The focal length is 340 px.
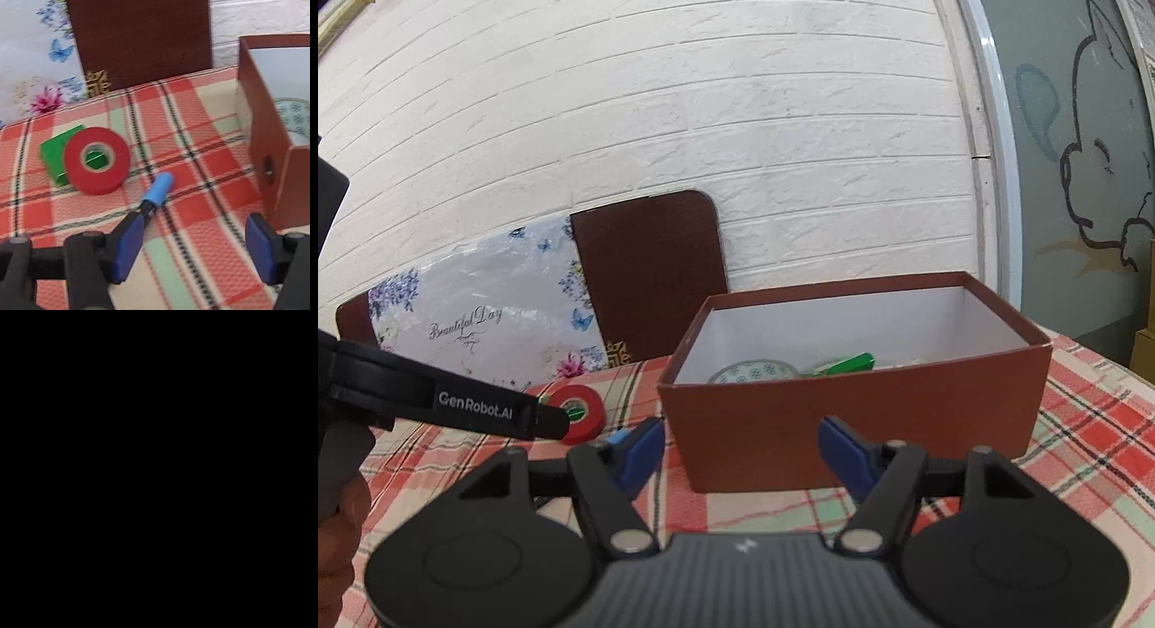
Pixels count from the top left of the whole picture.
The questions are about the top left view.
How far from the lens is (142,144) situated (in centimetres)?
37.8

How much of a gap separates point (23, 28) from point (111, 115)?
0.167m

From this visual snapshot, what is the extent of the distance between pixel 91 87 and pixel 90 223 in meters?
0.234

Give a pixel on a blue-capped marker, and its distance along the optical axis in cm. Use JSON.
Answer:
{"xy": [158, 193], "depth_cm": 30.7}

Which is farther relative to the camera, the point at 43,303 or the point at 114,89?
the point at 114,89

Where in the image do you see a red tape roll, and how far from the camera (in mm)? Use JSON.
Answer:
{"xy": [97, 161], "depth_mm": 338}

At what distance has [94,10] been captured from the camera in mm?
408

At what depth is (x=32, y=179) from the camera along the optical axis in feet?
1.165

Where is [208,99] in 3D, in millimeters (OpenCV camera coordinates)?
(68, -71, 420)

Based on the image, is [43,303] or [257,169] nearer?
[43,303]

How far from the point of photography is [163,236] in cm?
28.5

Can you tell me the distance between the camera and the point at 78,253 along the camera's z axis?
9.0cm

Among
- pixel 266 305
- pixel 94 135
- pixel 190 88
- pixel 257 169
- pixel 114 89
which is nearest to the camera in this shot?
pixel 266 305

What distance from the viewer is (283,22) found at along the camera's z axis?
0.512 m

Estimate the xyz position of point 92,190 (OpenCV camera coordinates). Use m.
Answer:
(-0.061, 0.034, 0.321)

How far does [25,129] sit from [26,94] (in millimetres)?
55

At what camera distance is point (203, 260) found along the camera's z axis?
10.20 inches

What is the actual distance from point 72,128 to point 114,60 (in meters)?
0.118

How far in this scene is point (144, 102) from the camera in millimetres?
434
